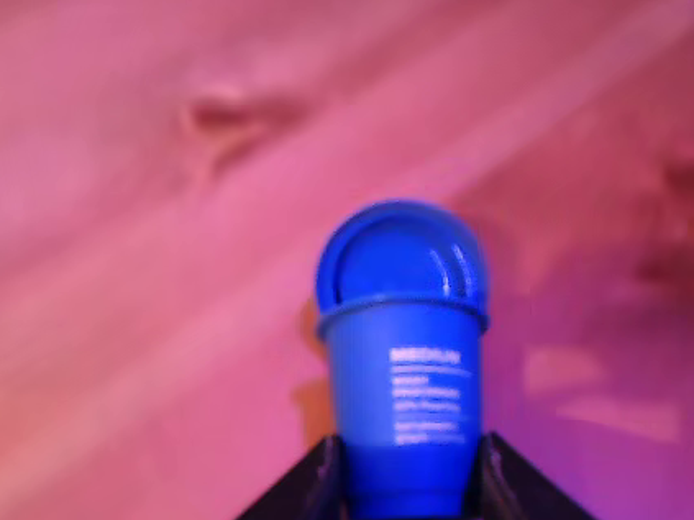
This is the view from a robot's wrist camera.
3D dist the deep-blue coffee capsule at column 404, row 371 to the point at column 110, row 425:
2.7 inches
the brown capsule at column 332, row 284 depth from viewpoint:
Not in view
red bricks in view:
Nope
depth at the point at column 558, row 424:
5.9 inches
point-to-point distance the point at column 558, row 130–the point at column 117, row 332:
5.0 inches
